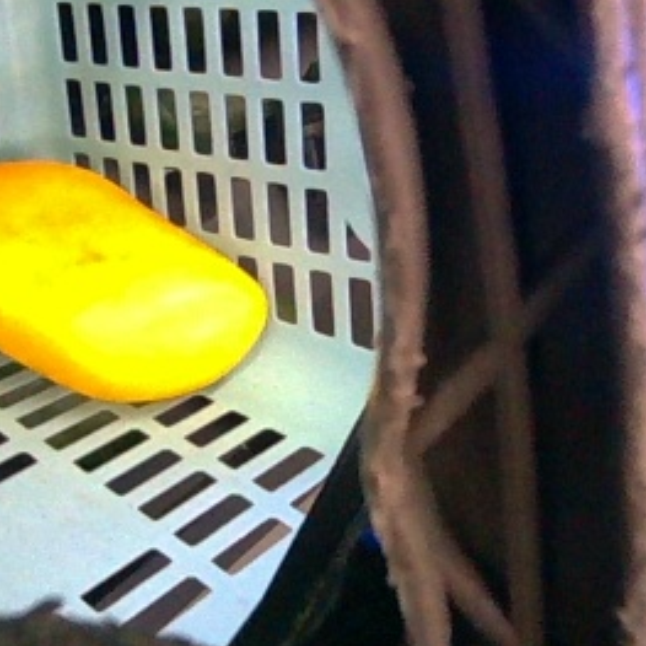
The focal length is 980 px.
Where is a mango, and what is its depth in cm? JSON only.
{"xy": [84, 276], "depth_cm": 29.5}
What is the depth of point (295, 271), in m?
0.302
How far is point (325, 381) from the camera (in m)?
0.294
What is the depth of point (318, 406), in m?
0.288
